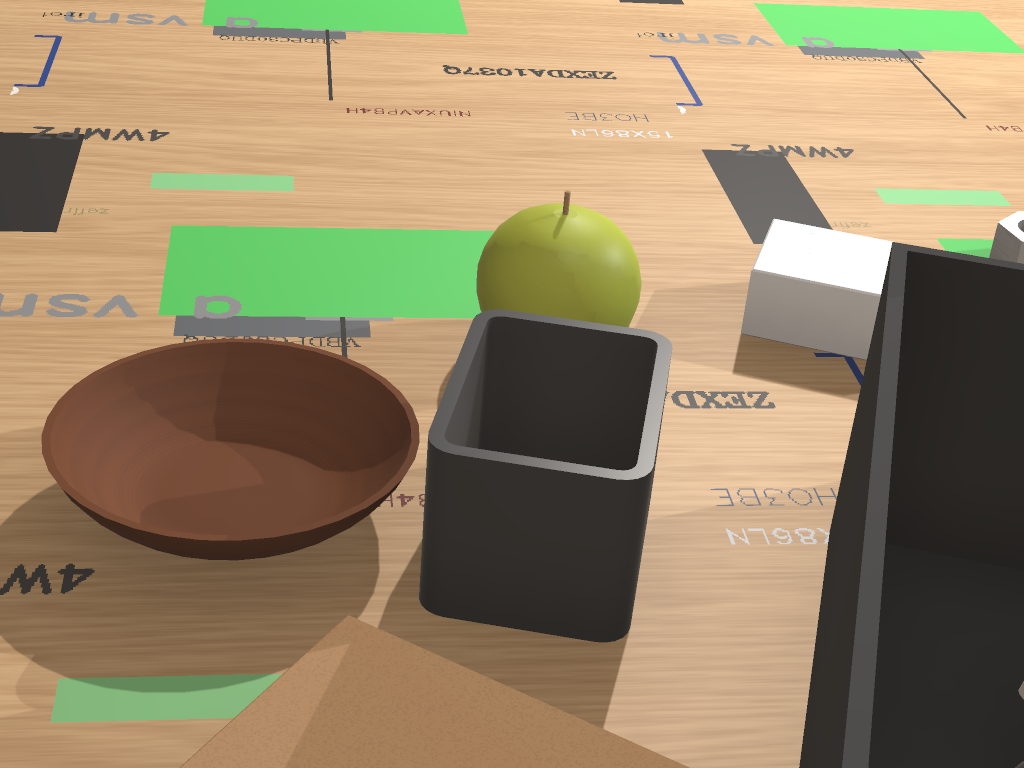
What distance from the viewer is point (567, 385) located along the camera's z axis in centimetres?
59.6

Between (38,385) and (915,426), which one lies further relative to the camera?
(38,385)

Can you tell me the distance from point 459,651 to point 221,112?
47.7cm

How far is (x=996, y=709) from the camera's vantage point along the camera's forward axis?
51.4 centimetres

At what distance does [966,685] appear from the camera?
523mm

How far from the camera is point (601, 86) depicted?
0.990 meters

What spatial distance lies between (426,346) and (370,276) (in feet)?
0.227

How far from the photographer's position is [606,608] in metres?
0.526

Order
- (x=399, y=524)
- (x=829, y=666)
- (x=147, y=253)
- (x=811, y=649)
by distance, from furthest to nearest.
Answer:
(x=147, y=253), (x=399, y=524), (x=811, y=649), (x=829, y=666)

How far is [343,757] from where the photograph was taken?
1.423 ft

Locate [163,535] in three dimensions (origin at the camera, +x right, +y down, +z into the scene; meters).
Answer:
(-0.112, 0.049, 0.515)

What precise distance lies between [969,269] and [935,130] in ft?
1.525

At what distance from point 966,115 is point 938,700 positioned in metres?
0.568

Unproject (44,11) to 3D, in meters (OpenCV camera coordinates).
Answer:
(-0.302, -0.241, 1.033)

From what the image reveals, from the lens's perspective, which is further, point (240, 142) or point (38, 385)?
point (240, 142)

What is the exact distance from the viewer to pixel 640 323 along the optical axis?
72.8 cm

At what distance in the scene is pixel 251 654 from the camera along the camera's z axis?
515 millimetres
